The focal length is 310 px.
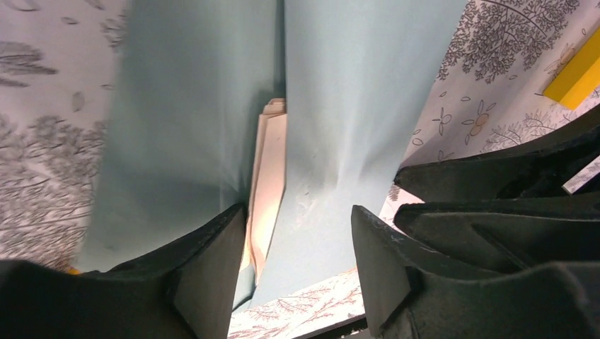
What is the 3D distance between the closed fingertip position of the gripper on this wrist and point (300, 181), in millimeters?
17

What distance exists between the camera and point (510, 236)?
13.3cm

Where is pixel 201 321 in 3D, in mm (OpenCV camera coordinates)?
(-28, 41, 83)

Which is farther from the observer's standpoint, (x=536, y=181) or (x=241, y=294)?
(x=241, y=294)

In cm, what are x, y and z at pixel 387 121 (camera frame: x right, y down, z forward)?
(4.5, -2.7, 16.0)

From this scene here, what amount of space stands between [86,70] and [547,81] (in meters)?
0.25

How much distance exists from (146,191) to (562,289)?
14.2cm

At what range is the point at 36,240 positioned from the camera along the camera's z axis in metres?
0.13

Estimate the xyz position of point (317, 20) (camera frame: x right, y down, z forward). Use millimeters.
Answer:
(6, -58, 114)

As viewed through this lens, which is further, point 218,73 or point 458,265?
point 218,73

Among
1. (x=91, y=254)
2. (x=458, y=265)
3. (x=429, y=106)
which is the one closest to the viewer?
(x=458, y=265)

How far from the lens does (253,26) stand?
109mm

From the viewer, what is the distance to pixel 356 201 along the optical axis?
0.19 metres

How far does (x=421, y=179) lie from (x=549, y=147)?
0.07m

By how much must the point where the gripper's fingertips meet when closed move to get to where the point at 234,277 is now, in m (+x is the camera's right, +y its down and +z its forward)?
(-0.025, 0.024, -0.027)

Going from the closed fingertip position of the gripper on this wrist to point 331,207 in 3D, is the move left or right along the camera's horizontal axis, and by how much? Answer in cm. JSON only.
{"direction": "right", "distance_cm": 2.0}

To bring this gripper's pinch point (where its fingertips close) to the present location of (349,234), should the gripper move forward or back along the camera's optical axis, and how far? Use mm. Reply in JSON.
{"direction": "forward", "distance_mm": 64}

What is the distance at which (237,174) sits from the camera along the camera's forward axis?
0.487 ft

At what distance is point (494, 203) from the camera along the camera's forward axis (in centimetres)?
13.4

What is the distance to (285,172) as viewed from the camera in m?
0.15

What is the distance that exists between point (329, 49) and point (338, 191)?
8.3 cm

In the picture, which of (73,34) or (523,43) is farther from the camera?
(523,43)

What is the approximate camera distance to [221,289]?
102 mm

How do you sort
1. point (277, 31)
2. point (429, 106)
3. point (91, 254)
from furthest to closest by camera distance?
point (429, 106), point (91, 254), point (277, 31)

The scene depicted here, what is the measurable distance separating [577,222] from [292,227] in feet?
0.42

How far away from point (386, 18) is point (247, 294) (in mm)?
189

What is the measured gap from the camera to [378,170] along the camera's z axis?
0.602ft
